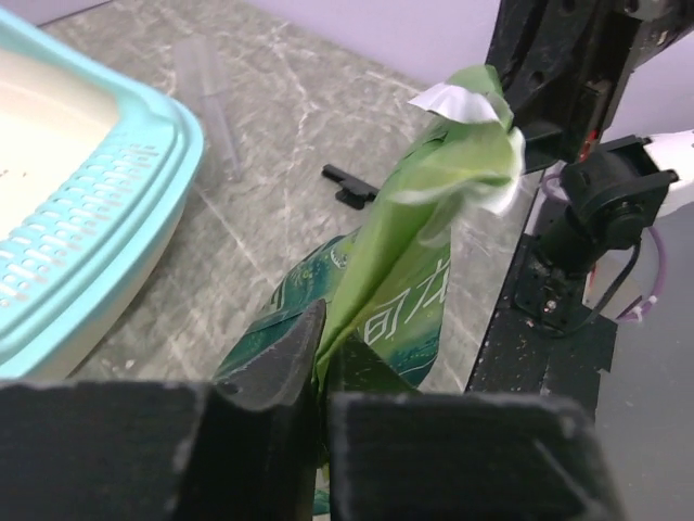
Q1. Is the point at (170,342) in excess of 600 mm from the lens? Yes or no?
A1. no

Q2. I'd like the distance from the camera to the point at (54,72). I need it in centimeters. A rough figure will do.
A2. Around 38 cm.

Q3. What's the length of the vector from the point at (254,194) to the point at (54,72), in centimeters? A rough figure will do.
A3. Close to 21 cm.

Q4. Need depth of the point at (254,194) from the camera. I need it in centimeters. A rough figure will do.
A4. It's about 47 cm away.

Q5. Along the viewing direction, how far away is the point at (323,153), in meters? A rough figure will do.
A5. It's about 0.54 m away.

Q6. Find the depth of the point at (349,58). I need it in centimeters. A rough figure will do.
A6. The depth is 69 cm.

